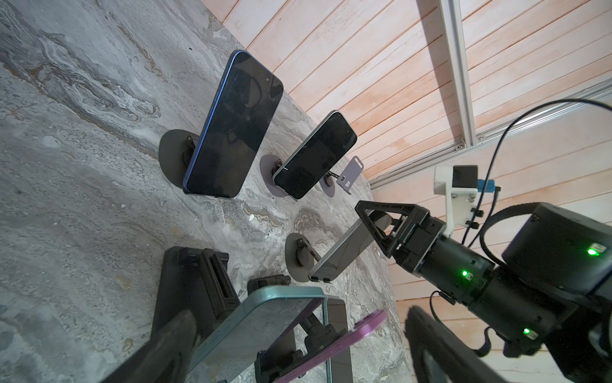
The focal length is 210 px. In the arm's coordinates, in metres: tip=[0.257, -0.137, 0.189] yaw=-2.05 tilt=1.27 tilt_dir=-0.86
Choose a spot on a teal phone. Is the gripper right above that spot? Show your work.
Teal phone: at (265, 319)
Spot straight below the gripper: (227, 327)
Gap right in the picture ≈ 0.024 m
Gap up in the picture ≈ 0.007 m
Picture right, in the arm's axes = (cos(yaw), sin(yaw)) = (cos(-2.05), sin(-2.05)) = (-0.461, -0.887)
Picture up, in the arm's axes = (-sin(yaw), cos(yaw)) = (0.887, -0.461)
Move = gap right × picture right + gap up × picture up = 0.024 × (-0.461, -0.887) + 0.007 × (0.887, -0.461) = (-0.005, -0.025) m
Target = tip + move = (0.257, -0.137) + (-0.005, -0.025) = (0.252, -0.162) m
Length of the move = √((-0.005)² + (-0.025)²) = 0.025 m
Lined up (within 0.02 m)? 0.025 ≥ 0.02, so no
